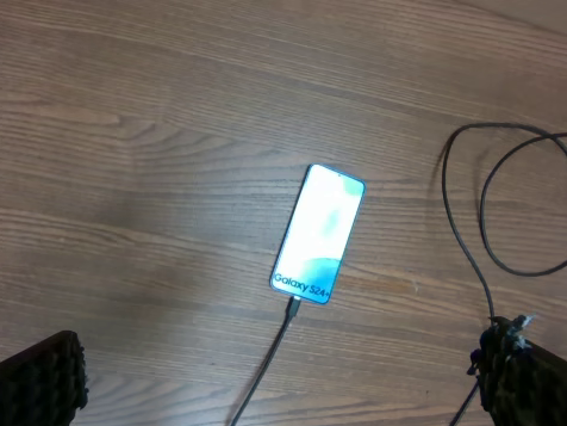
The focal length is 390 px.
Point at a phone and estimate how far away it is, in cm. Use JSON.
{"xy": [318, 234], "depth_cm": 46.4}
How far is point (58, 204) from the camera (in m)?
0.417
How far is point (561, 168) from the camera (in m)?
0.547
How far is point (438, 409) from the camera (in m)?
0.495
